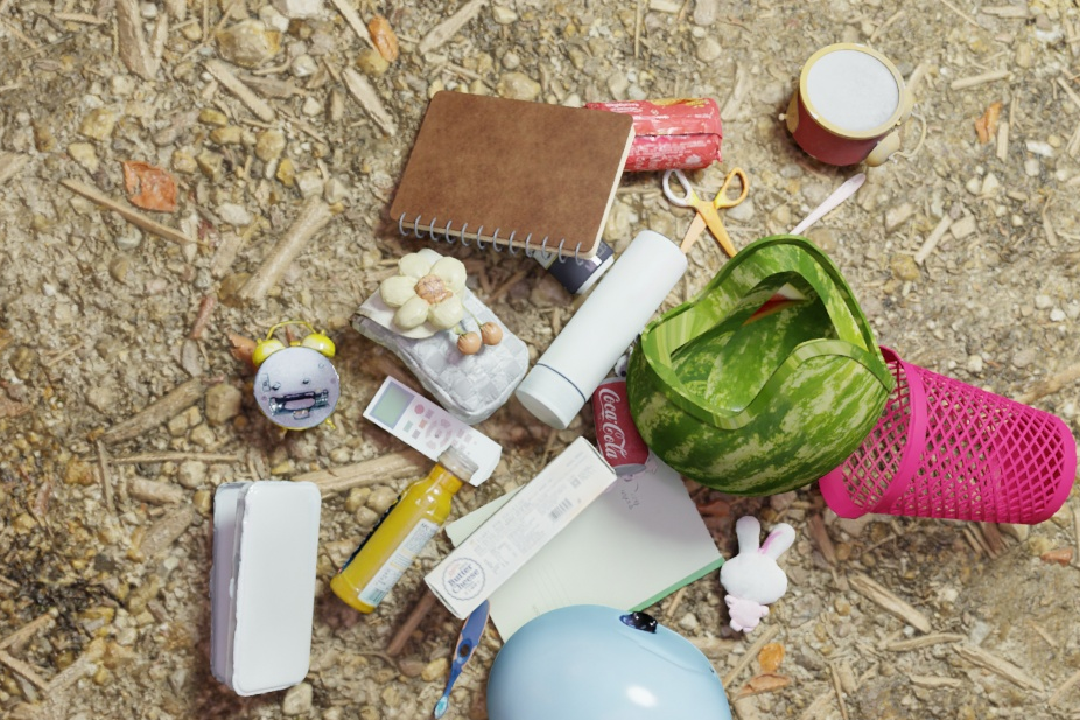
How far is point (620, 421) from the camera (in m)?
1.103
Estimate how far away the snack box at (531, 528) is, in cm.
107.9
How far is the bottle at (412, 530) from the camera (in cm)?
108.3
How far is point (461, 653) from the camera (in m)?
1.101
